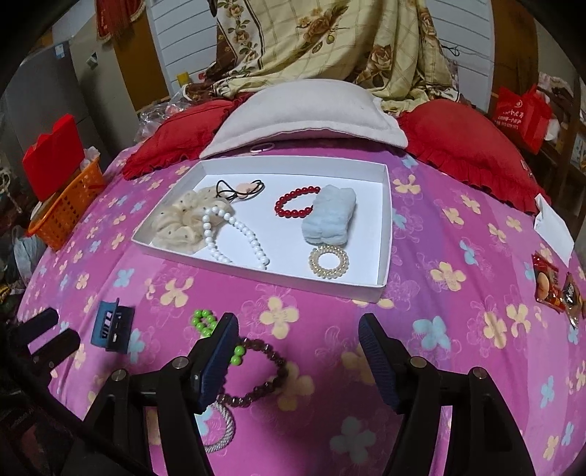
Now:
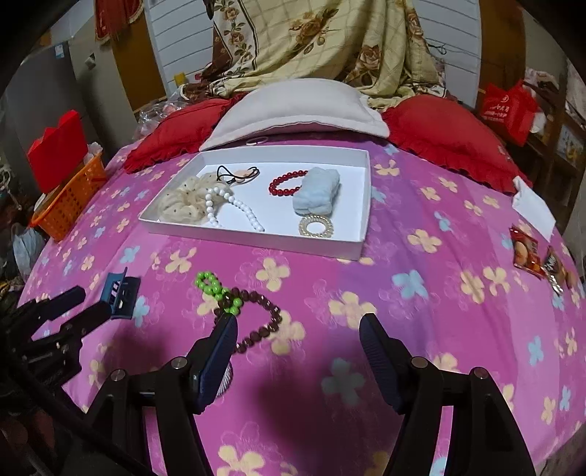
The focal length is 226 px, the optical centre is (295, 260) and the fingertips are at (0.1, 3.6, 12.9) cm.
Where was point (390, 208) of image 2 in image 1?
[411, 236]
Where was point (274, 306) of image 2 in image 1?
[280, 358]
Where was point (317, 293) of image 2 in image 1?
[329, 342]
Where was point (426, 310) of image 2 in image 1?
[447, 362]
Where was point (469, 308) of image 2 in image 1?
[490, 354]
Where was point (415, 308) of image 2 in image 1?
[435, 360]
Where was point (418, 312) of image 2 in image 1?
[438, 364]
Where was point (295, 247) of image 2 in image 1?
[305, 286]
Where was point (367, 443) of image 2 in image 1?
out of view
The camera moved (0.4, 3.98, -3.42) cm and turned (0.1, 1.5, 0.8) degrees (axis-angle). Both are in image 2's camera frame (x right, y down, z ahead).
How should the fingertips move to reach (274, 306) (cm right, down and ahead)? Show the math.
In image 1: (280, 358)
Lens distortion: too large to triangulate
Depth ≈ 21.4 cm
Right of the camera = (x - centre x) × depth / focal length = (274 - 295) × 21.4 / 226 = -2.0 cm
Down from the camera = (y - centre y) × depth / focal length = (306 - 260) × 21.4 / 226 = 4.4 cm
From the fingertips = (right, down, depth) - fingertips = (-2.0, 4.4, 21.4) - (0.1, 3.6, 12.9) = (-2.1, 0.8, 8.5) cm
Between the fingers? no
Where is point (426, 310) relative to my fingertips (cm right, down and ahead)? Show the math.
In image 1: (447, 362)
Lens distortion: too large to triangulate
Depth ≈ 18.5 cm
Right of the camera ≈ 12.5 cm
Down from the camera ≈ 4.8 cm
From the fingertips = (right, down, depth) - fingertips = (12.5, 4.8, 18.5) - (0.1, 3.6, 12.9) = (12.4, 1.2, 5.6) cm
Between the fingers? no
